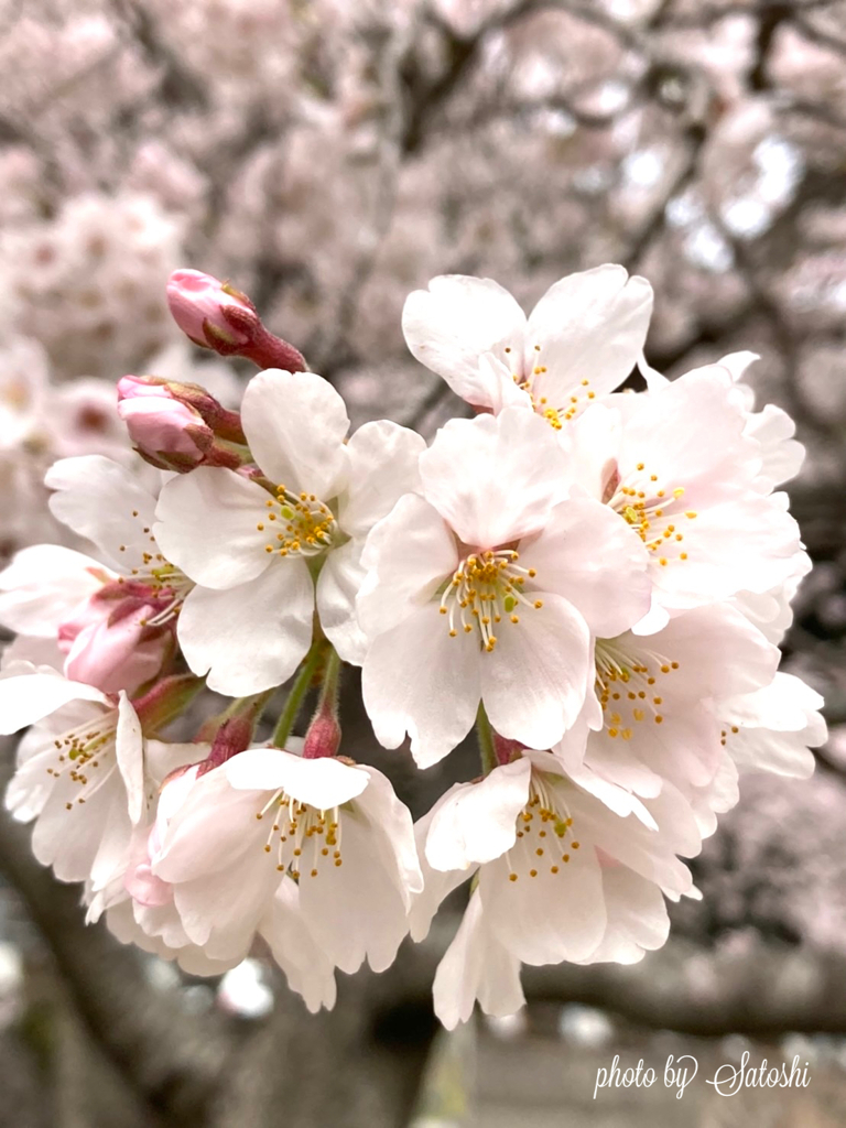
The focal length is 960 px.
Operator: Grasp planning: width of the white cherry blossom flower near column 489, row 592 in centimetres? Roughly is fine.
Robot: 3 centimetres
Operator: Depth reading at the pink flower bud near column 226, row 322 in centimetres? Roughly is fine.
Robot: 10 centimetres
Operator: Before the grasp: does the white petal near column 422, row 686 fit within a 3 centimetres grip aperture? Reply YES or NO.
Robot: YES
